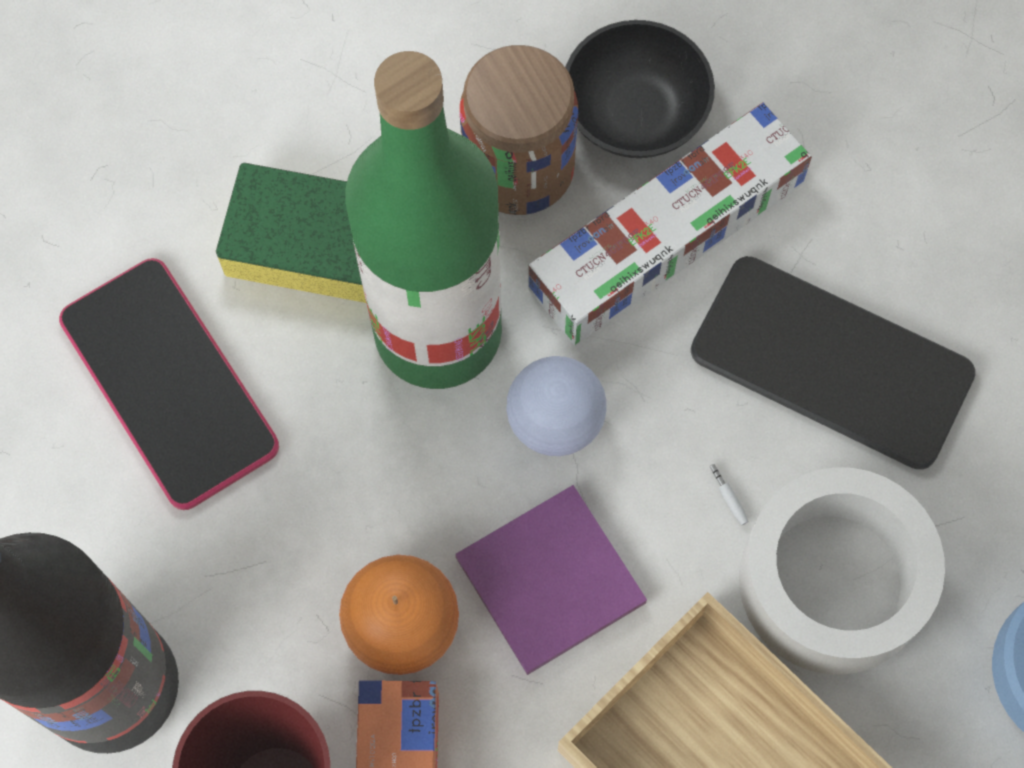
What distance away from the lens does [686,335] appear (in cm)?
108.9

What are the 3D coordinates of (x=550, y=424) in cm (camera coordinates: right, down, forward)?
(2.1, 2.2, 101.9)

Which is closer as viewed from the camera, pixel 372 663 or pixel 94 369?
pixel 372 663

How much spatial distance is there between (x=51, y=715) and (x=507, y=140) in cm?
39.2

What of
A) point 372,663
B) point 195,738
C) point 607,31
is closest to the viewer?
point 195,738

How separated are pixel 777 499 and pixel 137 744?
374 millimetres

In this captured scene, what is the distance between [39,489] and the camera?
1.060m

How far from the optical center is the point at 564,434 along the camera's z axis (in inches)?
40.22

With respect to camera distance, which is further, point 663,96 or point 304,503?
point 663,96

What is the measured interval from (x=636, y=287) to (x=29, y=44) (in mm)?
415

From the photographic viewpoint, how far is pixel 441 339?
1003 mm

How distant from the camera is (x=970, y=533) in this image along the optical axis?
1.048 meters

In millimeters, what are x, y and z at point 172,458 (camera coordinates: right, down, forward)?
(-194, 43, 1057)

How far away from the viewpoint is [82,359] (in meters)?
1.079

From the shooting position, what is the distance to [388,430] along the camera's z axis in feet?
3.513

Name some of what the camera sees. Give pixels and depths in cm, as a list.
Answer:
- phone [169,383]: 107.2 cm
- bottle [426,233]: 88.9 cm

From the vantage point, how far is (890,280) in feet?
3.609

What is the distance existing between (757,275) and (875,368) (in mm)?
88
